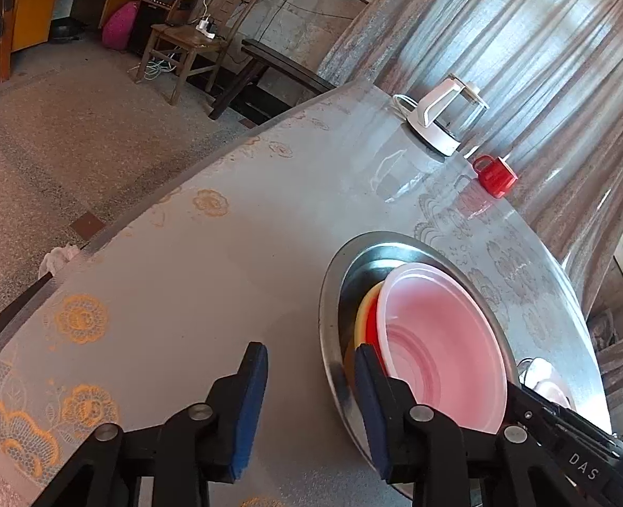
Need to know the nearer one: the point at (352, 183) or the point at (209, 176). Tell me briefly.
The point at (209, 176) sits closer.
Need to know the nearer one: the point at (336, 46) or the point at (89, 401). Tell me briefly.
The point at (89, 401) sits closer.
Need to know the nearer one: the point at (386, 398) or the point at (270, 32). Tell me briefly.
The point at (386, 398) sits closer.
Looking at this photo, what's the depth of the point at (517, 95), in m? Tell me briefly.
Roughly 1.388 m.
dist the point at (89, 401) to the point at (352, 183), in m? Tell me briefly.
Roughly 0.308 m in a straight line.
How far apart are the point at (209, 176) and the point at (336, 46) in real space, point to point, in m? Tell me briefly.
About 1.835 m apart.
